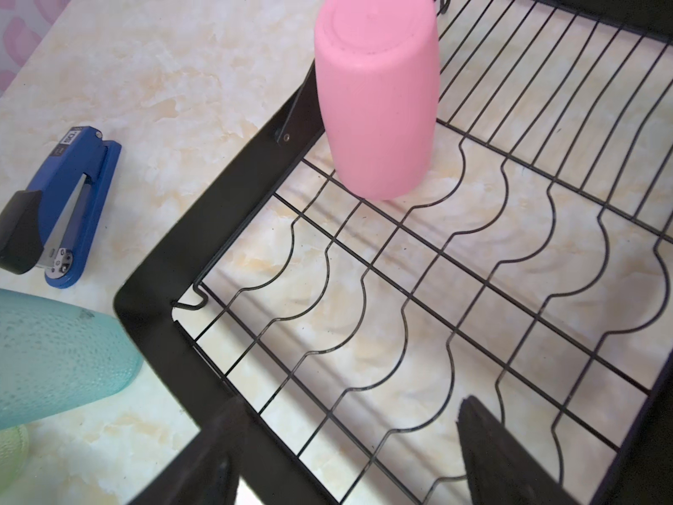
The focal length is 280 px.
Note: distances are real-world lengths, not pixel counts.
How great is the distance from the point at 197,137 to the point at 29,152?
0.224m

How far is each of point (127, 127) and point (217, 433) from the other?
378 millimetres

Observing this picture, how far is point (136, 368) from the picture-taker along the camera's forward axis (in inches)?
9.68

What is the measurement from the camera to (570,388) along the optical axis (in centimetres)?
17.0

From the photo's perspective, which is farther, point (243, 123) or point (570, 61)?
point (243, 123)

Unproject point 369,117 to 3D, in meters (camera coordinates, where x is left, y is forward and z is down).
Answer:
(-0.018, 0.150, -0.067)

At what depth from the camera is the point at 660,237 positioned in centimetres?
17.3

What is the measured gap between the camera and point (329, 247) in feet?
0.695

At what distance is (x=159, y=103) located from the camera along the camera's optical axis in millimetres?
339

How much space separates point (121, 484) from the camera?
22.2 cm

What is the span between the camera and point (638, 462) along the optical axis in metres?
0.143

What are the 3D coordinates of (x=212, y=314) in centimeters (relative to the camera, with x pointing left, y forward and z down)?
(10.4, 24.4, 4.9)

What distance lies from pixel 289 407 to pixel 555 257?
213 millimetres

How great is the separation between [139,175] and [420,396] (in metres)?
0.339

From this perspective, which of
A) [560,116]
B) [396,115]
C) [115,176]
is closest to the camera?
[396,115]

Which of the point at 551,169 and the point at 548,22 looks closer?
the point at 551,169

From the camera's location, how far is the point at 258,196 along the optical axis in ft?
0.746

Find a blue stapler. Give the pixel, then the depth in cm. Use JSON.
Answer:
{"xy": [51, 205], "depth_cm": 26.6}
